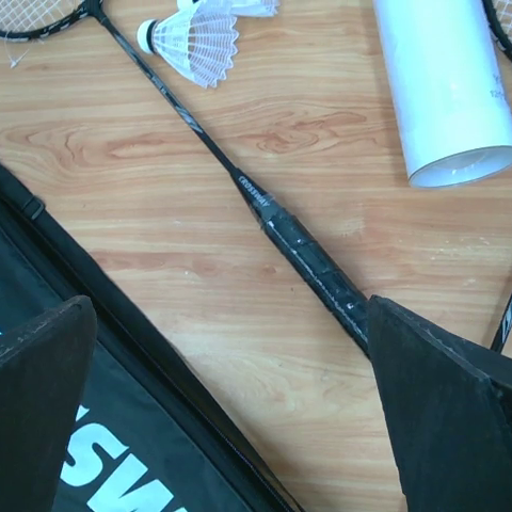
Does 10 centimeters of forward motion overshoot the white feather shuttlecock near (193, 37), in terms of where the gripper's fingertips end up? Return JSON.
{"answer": false}
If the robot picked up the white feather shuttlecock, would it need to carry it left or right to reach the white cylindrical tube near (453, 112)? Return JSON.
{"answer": "right"}
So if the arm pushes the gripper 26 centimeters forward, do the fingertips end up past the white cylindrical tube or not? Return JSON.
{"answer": true}
